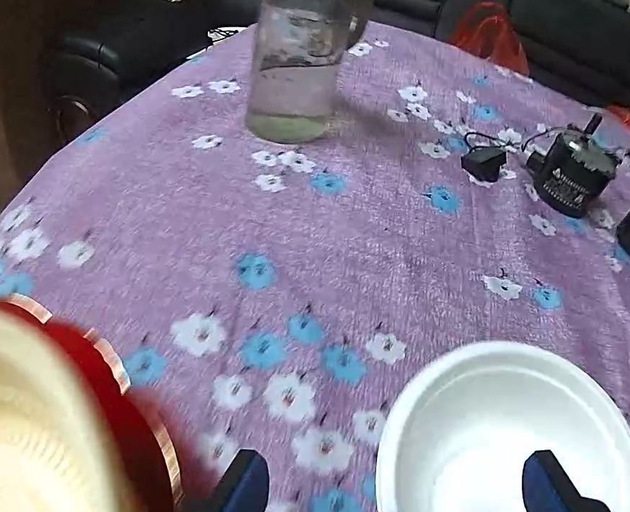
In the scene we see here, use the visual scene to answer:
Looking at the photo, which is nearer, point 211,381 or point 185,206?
point 211,381

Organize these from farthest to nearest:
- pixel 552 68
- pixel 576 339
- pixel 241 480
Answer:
pixel 552 68 > pixel 576 339 > pixel 241 480

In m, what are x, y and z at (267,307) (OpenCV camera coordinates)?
(-0.025, 0.026, 0.228)

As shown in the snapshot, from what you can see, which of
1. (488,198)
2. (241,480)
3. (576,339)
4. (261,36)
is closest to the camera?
(241,480)

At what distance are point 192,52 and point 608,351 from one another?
1.284 meters

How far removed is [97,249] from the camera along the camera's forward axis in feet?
0.771

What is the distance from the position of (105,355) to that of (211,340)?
65 millimetres

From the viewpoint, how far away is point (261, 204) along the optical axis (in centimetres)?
27.7

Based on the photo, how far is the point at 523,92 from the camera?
46.5 cm

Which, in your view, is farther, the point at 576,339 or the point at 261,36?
the point at 261,36

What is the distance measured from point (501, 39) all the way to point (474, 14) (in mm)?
103

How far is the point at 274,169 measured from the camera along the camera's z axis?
30.2 cm

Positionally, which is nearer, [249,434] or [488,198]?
[249,434]

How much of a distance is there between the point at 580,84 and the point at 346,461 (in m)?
1.361

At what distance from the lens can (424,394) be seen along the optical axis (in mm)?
160

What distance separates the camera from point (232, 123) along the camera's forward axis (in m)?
0.335

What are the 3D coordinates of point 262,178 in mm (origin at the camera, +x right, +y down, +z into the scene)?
(-36, -52, 292)

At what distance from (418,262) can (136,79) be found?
3.415 ft

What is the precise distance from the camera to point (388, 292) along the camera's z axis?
0.245m

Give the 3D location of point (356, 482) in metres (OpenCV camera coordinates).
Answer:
(0.016, 0.097, 0.172)

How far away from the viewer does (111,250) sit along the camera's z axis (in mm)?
236

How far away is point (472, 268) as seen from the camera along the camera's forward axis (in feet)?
0.877

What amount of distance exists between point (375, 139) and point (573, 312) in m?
0.200
